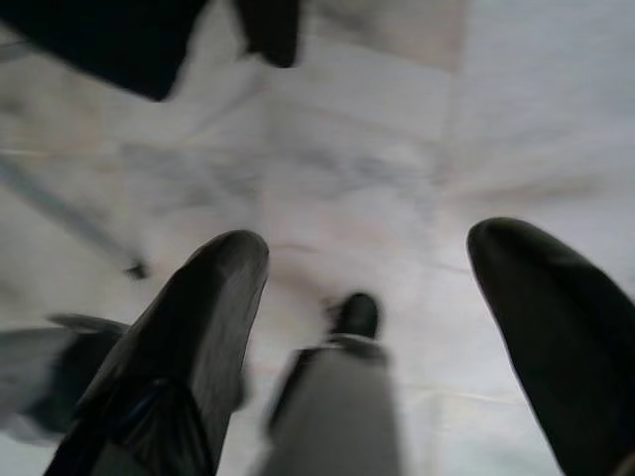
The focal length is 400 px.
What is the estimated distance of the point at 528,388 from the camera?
8.1 centimetres

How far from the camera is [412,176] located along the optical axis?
2.041ft

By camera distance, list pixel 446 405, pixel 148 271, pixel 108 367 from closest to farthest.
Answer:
pixel 108 367 → pixel 446 405 → pixel 148 271

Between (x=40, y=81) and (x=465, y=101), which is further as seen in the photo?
(x=40, y=81)

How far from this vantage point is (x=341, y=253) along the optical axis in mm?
634

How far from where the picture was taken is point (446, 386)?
0.606 metres

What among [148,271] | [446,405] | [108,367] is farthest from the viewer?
[148,271]

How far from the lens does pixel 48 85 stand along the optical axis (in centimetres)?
82.3

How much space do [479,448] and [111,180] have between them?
31.78 inches

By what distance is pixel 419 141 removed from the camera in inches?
24.55

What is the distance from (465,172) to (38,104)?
2.804 ft

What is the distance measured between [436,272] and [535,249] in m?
0.554

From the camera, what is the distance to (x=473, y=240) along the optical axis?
0.104m

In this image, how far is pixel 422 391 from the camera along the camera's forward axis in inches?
24.08

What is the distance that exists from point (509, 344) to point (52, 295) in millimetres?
917

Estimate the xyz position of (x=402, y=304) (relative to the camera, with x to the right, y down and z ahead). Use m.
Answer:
(0.130, 0.108, 0.619)

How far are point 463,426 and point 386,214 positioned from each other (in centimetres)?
34.2

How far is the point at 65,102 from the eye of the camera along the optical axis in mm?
818

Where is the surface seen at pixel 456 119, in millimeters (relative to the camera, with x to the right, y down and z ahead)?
(214, -179, 617)

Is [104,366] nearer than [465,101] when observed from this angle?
Yes

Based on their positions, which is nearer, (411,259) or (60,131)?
(411,259)

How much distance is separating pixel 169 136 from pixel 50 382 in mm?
548

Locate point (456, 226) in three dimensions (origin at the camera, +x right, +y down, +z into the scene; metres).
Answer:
(0.211, -0.013, 0.610)
